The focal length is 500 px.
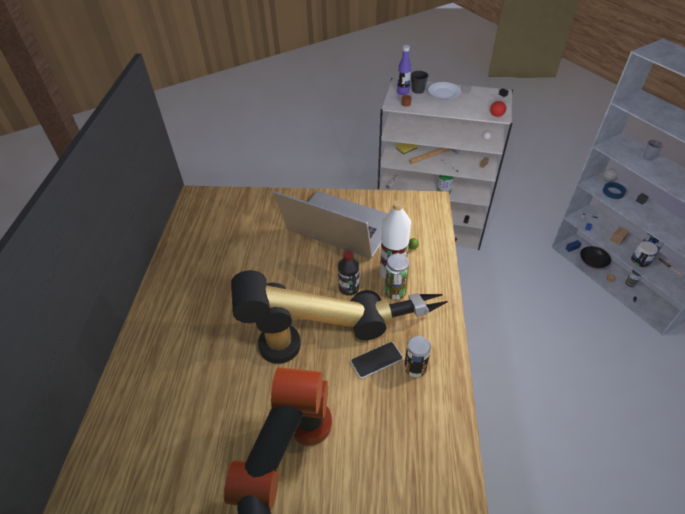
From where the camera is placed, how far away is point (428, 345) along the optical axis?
4.546 ft

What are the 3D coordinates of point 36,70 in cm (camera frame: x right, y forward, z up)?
(-141.5, 232.9, 86.1)

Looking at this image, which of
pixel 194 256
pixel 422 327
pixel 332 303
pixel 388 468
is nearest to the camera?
pixel 388 468

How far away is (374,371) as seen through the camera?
1.463m

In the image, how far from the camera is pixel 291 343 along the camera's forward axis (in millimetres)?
1501

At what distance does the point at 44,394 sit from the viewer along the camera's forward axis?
122.5 cm

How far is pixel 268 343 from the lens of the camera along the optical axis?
1.482 metres

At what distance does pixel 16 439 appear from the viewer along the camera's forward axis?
1.130 meters

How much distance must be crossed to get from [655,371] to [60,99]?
10.385 feet

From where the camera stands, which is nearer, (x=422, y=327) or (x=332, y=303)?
(x=332, y=303)

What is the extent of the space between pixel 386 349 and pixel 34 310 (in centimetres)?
92.8

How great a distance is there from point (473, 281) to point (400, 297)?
124.9 centimetres

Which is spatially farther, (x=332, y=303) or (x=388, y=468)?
(x=332, y=303)

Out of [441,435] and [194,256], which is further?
[194,256]

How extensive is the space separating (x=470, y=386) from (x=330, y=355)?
1.353ft

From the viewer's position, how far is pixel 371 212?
1914 millimetres

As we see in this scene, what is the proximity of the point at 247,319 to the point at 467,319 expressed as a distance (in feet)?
5.141

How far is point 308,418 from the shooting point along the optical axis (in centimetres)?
126.4

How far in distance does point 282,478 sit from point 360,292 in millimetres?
628

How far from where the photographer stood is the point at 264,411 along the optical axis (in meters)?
1.396

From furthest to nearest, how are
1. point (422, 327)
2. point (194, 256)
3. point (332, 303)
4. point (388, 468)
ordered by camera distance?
point (194, 256) → point (422, 327) → point (332, 303) → point (388, 468)

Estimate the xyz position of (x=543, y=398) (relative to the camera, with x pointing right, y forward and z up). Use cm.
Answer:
(91.4, 229.5, -64.5)

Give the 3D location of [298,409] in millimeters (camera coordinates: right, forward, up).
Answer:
(-95, 1087, -330)
